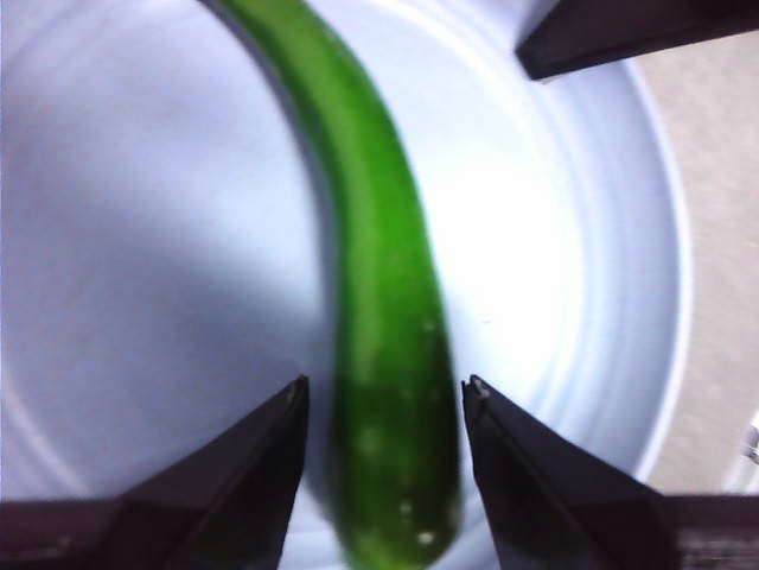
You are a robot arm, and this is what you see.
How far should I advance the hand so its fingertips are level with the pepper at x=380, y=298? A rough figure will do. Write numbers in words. six centimetres
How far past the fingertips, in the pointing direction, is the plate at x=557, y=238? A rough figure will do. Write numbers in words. eight centimetres
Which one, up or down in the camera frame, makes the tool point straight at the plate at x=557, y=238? up
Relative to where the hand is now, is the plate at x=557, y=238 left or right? right
